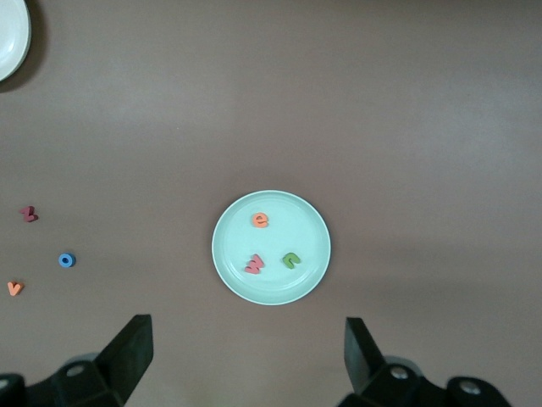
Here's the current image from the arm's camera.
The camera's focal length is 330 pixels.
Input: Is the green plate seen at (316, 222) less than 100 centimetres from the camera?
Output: yes
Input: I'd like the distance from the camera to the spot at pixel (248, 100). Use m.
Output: roughly 0.535 metres
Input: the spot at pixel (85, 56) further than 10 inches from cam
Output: yes
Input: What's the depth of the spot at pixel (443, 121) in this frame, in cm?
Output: roughly 53.1 centimetres
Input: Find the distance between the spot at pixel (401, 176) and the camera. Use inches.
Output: roughly 21.5 inches
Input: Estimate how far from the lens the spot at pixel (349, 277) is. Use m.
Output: roughly 0.575 metres
